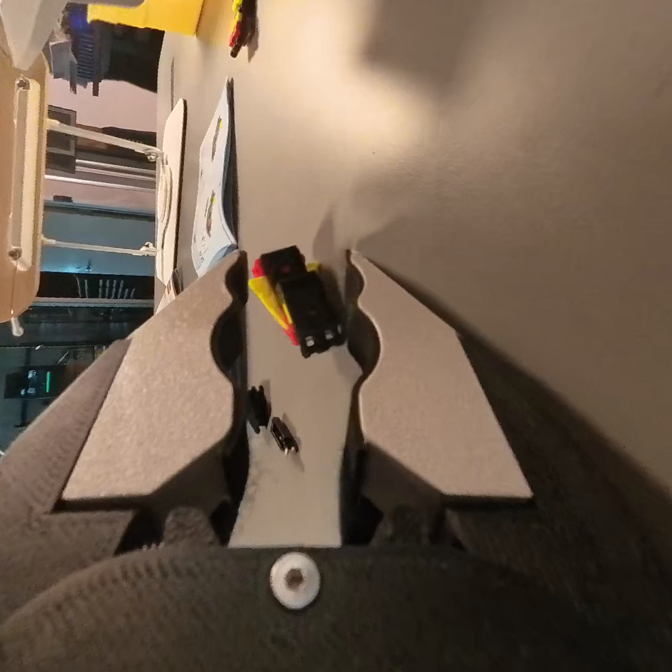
1. So how far is the surface at (589, 400) from the surface at (572, 57)?
A. 6 inches
B. 4 inches
C. 3 inches
C
2. How far is the surface at (369, 292) from me, looking through this camera?
A. 1 inch
B. 4 inches
C. 2 inches
B
3. Need the farther of the surface at (589, 400) and the surface at (262, 564) from the camera.
A. the surface at (589, 400)
B. the surface at (262, 564)
A
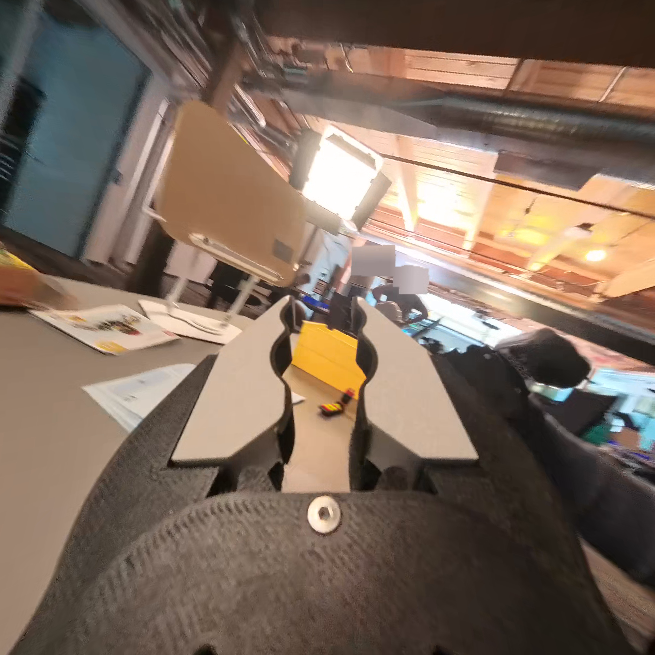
4. So how far is the surface at (606, 399) from the surface at (635, 261)?
A. 194 inches
B. 908 inches
C. 420 inches
A
5. How far is the surface at (541, 248) from me, looking through this camera?
A. 187 inches
B. 764 inches
C. 378 inches
A
6. Need the farther of the surface at (376, 162) and the surface at (229, 119) from the camera.
A. the surface at (229, 119)
B. the surface at (376, 162)
A
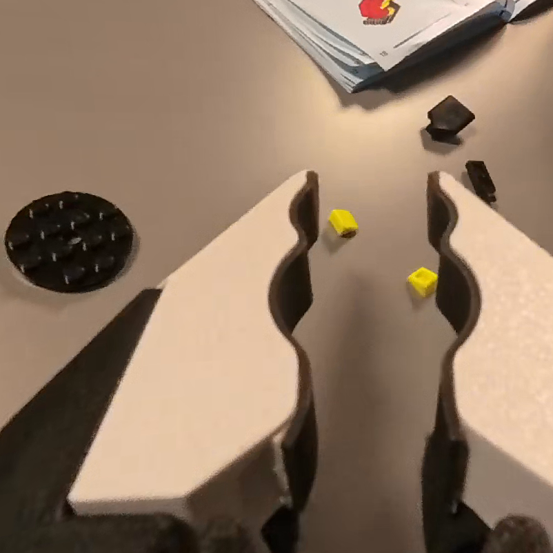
7. So how far is the surface at (440, 29) from the surface at (90, 509)?
A. 9 inches
B. 5 inches
C. 3 inches
A
8. How far is the surface at (90, 509) from me, looking through this camera?
A. 2 inches
B. 3 inches
C. 1 inch
B
9. Need the farther of the surface at (81, 123) and the surface at (172, 429) from the camera.
A. the surface at (81, 123)
B. the surface at (172, 429)
A
